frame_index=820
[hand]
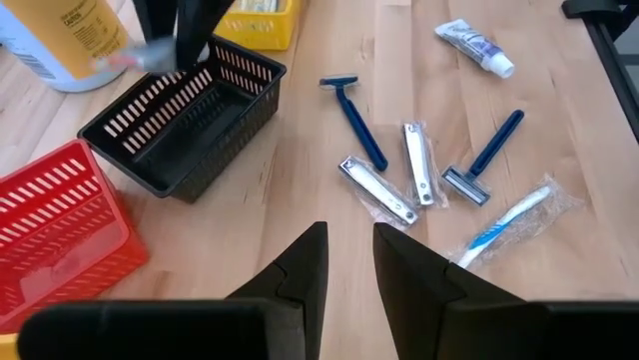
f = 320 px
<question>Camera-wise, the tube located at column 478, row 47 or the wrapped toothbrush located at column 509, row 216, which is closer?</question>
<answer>The wrapped toothbrush</answer>
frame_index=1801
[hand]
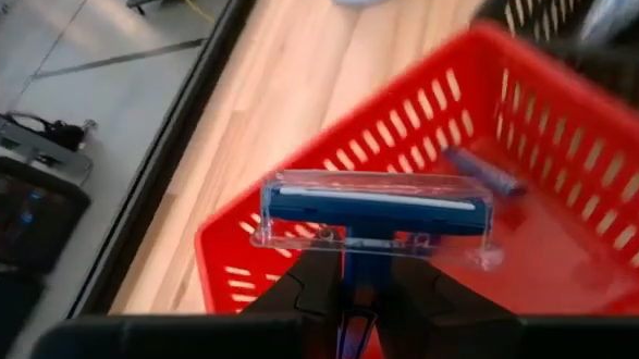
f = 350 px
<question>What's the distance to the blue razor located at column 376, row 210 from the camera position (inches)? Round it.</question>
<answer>2 inches</answer>
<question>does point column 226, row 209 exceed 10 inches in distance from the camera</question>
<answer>No</answer>
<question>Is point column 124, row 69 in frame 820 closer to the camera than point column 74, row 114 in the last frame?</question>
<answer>Yes</answer>
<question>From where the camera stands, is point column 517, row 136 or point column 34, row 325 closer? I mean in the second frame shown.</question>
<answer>Point column 517, row 136</answer>
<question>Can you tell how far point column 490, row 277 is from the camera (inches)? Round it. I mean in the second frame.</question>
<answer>6 inches</answer>
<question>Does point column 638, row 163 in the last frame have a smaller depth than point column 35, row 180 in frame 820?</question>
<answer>Yes</answer>
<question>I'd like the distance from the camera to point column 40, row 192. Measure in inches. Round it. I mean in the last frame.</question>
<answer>74 inches</answer>
